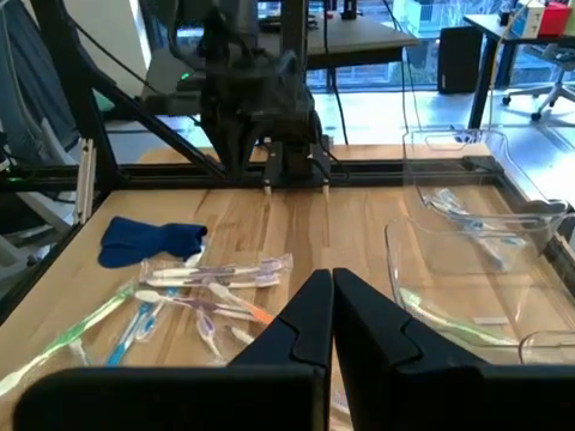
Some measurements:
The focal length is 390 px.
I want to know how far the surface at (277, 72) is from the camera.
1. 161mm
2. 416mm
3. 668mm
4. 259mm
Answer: 2
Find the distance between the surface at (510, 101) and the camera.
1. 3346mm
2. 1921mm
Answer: 1
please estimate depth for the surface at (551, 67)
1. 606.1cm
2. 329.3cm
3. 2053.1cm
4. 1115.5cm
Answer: 2
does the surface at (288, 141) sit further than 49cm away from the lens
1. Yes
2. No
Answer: 1
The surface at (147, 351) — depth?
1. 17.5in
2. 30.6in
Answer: 1
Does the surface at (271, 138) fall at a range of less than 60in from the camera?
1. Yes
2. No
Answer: 1
